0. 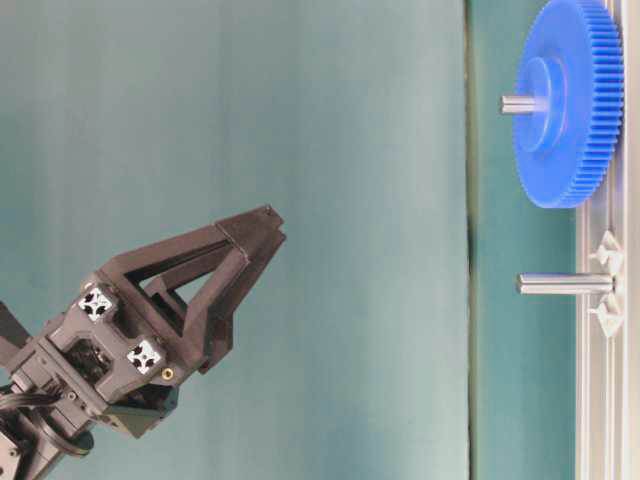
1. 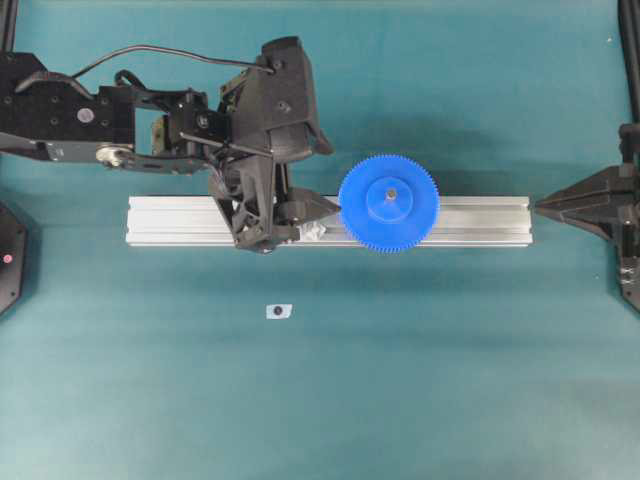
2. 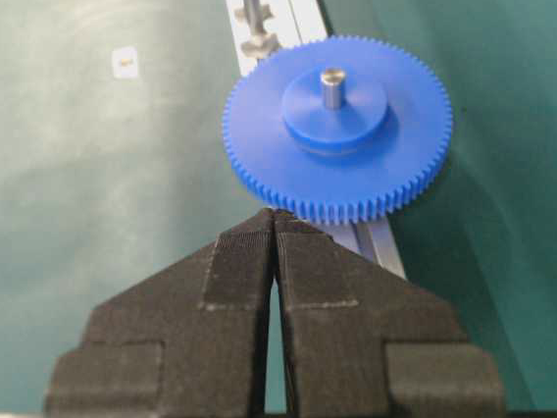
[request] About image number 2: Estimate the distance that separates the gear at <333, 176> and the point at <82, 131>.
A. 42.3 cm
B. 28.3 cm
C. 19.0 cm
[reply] C
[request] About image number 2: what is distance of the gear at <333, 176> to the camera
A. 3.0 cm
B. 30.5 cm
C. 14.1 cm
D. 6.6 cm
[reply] B
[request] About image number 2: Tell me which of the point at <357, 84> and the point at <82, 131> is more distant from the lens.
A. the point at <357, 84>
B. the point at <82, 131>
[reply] B
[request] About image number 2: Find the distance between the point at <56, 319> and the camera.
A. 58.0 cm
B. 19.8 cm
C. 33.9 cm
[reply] C
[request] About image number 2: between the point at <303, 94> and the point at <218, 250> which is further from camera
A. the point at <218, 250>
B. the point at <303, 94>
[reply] B
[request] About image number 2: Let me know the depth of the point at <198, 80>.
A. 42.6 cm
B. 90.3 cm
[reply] A
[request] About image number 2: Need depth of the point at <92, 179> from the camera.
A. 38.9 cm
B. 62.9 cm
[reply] A
